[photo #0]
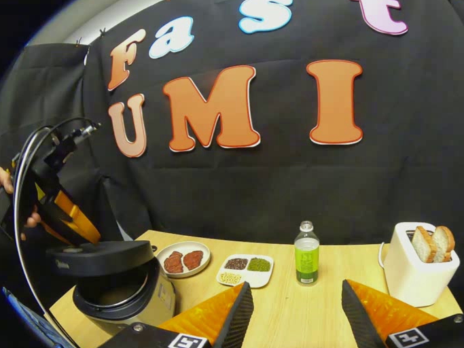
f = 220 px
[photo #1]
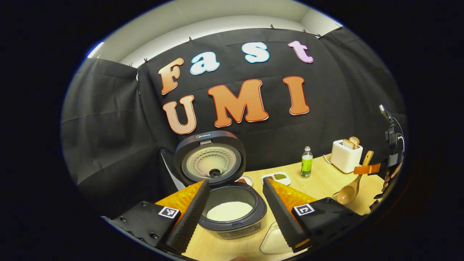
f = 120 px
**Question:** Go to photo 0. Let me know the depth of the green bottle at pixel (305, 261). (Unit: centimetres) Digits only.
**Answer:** 44.4

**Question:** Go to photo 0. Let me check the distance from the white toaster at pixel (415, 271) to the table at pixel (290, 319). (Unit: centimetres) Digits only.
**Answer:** 29.3

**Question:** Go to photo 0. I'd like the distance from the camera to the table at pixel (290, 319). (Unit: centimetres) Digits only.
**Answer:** 36.4

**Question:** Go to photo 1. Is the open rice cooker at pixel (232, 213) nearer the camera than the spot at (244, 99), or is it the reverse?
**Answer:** open rice cooker at pixel (232, 213)

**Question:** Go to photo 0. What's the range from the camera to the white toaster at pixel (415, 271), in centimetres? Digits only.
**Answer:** 24.9

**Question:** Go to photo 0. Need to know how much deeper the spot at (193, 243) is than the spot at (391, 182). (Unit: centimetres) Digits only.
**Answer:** 21.5

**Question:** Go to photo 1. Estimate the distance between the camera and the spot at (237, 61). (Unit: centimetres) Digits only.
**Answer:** 67.7

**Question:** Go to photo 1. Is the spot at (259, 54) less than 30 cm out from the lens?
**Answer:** Nope

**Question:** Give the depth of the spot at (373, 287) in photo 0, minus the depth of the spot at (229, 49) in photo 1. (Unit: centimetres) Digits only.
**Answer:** -28.3

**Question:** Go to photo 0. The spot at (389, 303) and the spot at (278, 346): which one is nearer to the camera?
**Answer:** spot at (389, 303)

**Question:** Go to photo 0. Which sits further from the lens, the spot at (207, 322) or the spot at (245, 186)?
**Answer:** spot at (245, 186)

